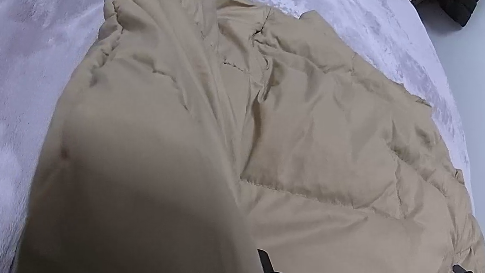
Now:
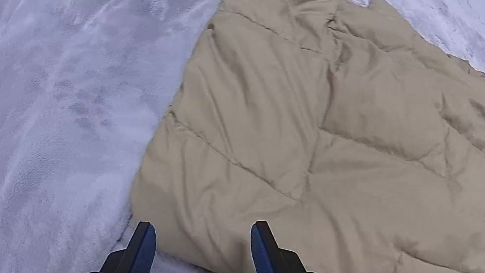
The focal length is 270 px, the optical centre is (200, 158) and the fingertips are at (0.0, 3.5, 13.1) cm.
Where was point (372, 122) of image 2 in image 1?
[311, 164]
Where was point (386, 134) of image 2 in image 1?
[330, 178]
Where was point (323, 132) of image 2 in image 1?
[246, 183]
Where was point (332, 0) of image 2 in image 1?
[260, 8]
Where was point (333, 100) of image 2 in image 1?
[260, 138]
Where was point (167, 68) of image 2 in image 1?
[38, 95]
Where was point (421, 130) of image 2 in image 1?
[370, 168]
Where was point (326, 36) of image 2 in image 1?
[253, 51]
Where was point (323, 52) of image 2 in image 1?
[251, 70]
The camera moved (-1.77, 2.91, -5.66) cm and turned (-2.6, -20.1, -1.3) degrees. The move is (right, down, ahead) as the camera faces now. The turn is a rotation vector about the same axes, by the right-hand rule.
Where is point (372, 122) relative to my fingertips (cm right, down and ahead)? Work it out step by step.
Same point in image 1: (311, 164)
Lens distortion: too large to triangulate
Depth ≈ 18.0 cm
Right of the camera ≈ 13.6 cm
Down from the camera ≈ -2.9 cm
From the fingertips = (right, down, depth) - fingertips = (13.6, -2.9, 18.0) - (0.0, 3.5, 13.1) = (13.6, -6.4, 4.9) cm
Between the fingers? no
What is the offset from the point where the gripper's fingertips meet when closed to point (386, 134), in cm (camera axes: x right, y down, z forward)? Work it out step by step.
Same point in image 1: (330, 178)
Lens distortion: too large to triangulate
Depth ≈ 17.6 cm
Right of the camera ≈ 14.9 cm
Down from the camera ≈ -1.9 cm
From the fingertips = (right, down, depth) - fingertips = (14.9, -1.9, 17.6) - (0.0, 3.5, 13.1) = (14.9, -5.4, 4.5) cm
Between the fingers? no
